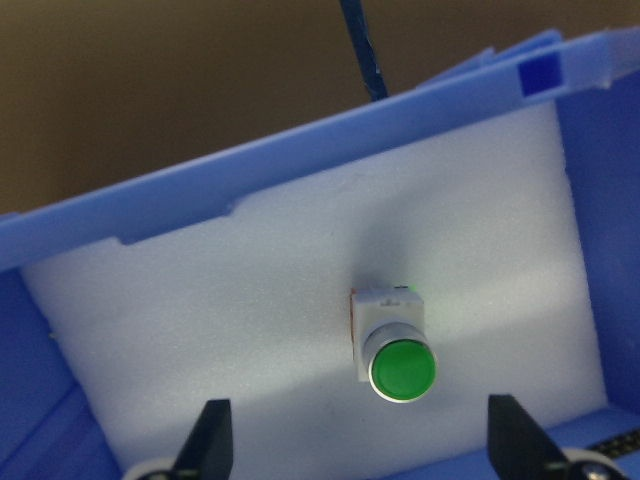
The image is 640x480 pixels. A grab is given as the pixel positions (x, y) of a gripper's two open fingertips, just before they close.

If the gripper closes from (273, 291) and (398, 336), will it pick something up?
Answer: No

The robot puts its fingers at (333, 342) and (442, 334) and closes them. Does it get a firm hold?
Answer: Yes

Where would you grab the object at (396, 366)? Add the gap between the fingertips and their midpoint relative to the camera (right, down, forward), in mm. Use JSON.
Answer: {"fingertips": [[332, 337], [442, 333]], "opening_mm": 58, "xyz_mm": [34, 50, 243]}

